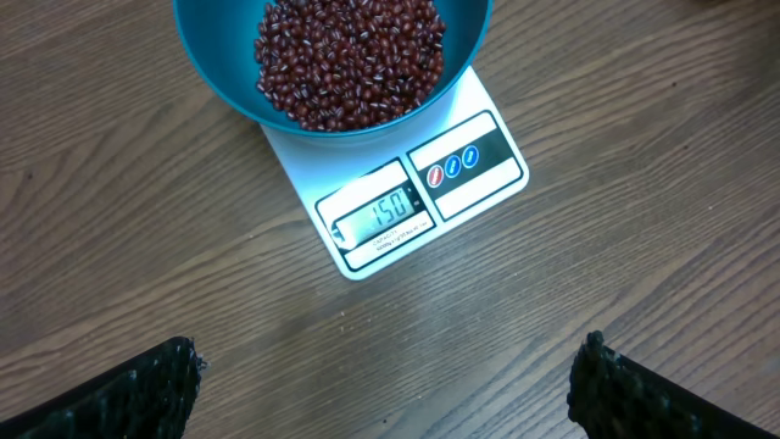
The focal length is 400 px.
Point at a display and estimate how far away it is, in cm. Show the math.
Location: (388, 209)
Opposite edges: (342, 236), (408, 199)
Apparent size = sqrt((408 - 342)^2 + (236 - 199)^2) = 76 px
Actual size: about 5.2 cm
Depth = focal length * actual size / apparent size = 400 * 5.2 / 76 = 27.4 cm
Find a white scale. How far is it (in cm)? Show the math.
Location: (394, 183)
Opposite edges: (305, 207), (494, 104)
Apparent size = sqrt((494 - 305)^2 + (207 - 104)^2) = 215 px
Actual size: about 15.2 cm
Depth = focal length * actual size / apparent size = 400 * 15.2 / 215 = 28.3 cm
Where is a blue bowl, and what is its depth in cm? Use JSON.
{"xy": [215, 22], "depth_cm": 22.9}
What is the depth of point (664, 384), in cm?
7.1
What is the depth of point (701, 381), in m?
0.282
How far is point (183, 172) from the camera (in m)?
0.297
